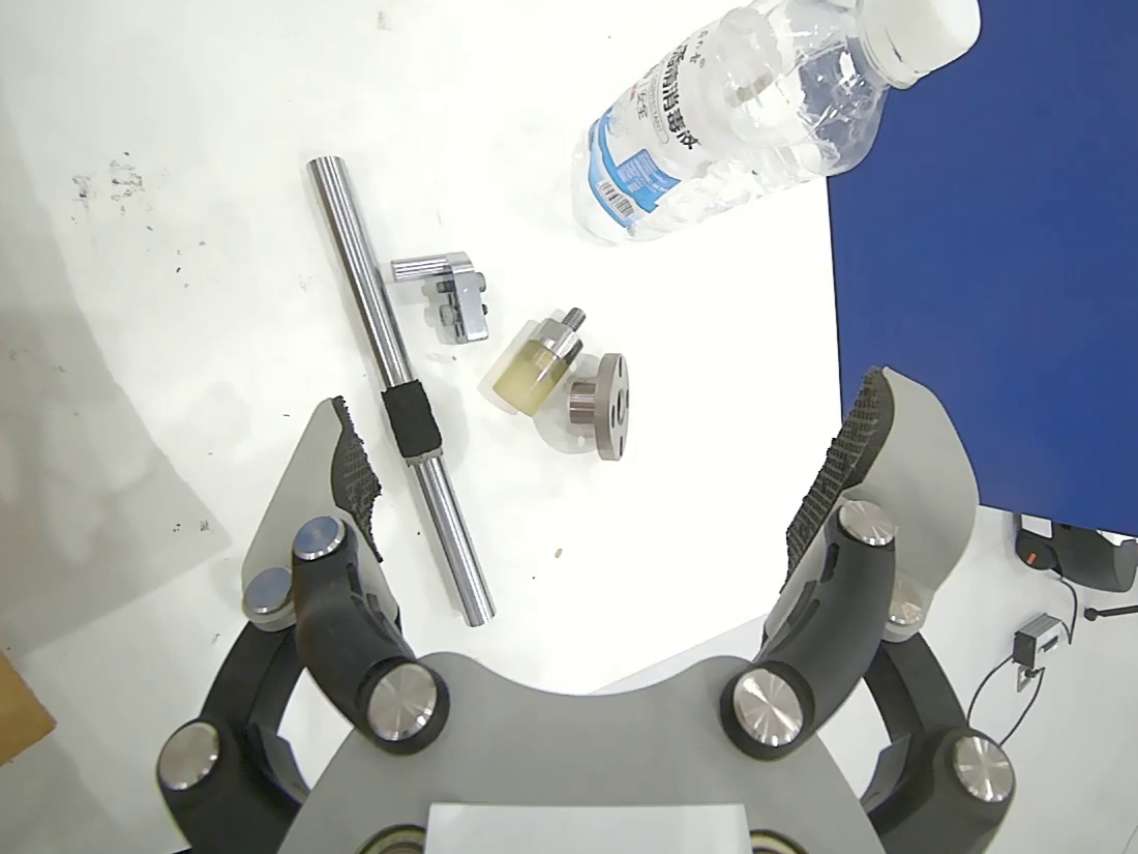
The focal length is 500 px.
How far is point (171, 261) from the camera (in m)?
0.198
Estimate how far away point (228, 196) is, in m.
0.206
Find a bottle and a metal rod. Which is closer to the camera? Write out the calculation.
Bottle: at (773, 98), depth ≈ 16.0 cm
Metal rod: at (331, 175), depth ≈ 21.5 cm
Depths: 16.0 < 21.5
Closer: bottle
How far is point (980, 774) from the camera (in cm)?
6.6
